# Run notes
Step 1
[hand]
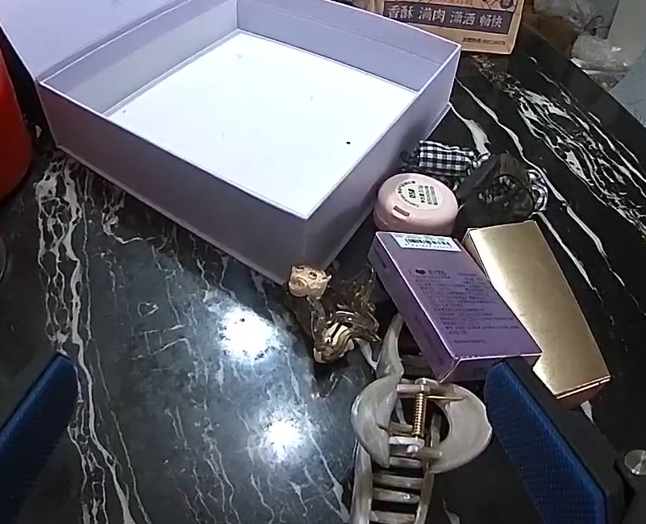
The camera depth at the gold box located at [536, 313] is 22.4 cm.
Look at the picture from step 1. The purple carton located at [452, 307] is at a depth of 20.7 cm.
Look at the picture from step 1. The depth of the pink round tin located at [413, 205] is 28.0 cm.
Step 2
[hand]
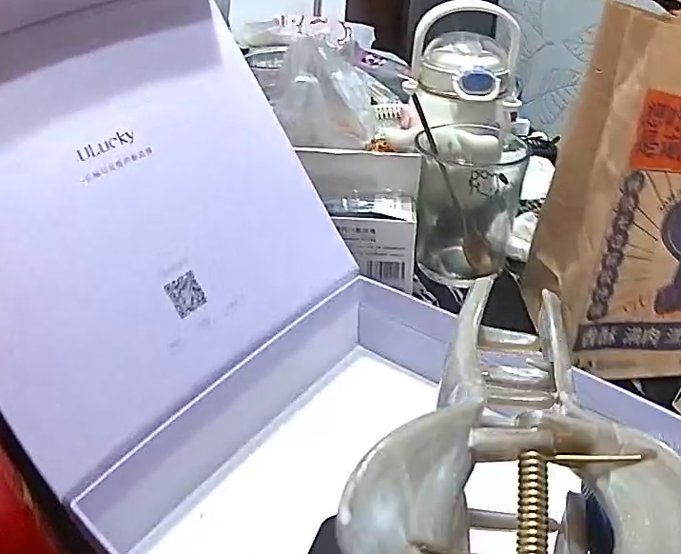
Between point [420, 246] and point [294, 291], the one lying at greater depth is point [420, 246].
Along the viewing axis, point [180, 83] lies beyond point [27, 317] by 7.8 cm.
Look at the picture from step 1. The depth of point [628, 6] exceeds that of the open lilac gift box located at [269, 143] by 106.4 cm.
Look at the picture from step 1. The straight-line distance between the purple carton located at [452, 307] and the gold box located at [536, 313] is 5.2 cm.
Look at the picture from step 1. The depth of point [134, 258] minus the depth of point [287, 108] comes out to -9.0 cm.
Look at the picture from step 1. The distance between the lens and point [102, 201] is 29.9 cm.
